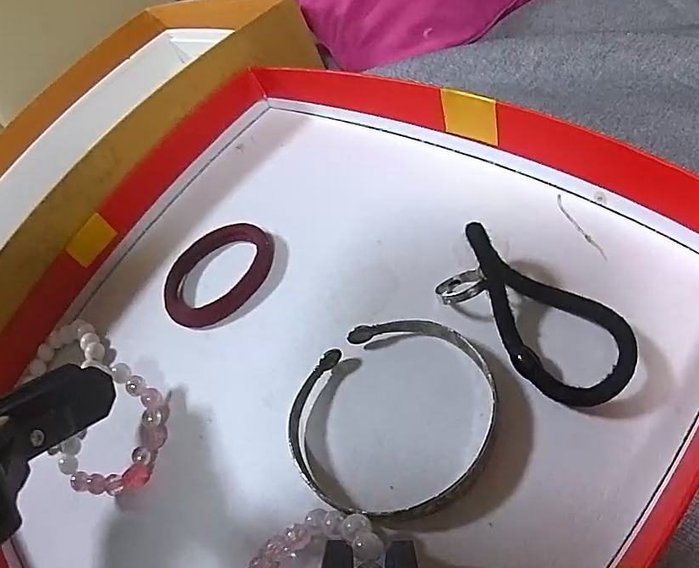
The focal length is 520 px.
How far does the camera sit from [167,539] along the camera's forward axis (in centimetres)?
14.9

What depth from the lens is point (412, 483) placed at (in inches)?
5.24

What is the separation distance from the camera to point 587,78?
0.235 meters

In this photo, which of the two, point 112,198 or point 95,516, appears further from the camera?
point 112,198

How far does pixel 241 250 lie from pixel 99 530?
126 mm

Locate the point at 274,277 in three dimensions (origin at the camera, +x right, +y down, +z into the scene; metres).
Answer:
(-0.029, -0.003, 0.201)

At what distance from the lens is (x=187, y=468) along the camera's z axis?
163 mm

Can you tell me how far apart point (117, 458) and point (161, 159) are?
15.3 cm

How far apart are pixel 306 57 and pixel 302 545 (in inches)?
10.50

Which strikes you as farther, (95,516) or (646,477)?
(95,516)

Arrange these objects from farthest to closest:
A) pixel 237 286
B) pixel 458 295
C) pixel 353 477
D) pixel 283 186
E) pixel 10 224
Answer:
pixel 10 224
pixel 283 186
pixel 237 286
pixel 458 295
pixel 353 477

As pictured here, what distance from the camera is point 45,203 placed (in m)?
0.218

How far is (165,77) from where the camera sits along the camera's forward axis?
36.4cm

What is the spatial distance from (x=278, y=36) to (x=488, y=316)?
0.210m

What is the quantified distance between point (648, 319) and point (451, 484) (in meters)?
0.081

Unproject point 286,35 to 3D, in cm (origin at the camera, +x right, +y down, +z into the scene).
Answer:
(-3.6, -14.7, 27.8)

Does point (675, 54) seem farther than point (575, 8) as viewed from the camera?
No

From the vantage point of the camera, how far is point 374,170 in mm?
220

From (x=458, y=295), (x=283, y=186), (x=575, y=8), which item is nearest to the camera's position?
(x=458, y=295)

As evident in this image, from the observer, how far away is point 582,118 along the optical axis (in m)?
0.216

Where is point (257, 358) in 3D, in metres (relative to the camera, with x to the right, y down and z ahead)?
(-0.032, 0.026, 0.179)

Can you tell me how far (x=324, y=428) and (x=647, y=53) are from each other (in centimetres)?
26.5

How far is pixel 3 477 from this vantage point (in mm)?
97
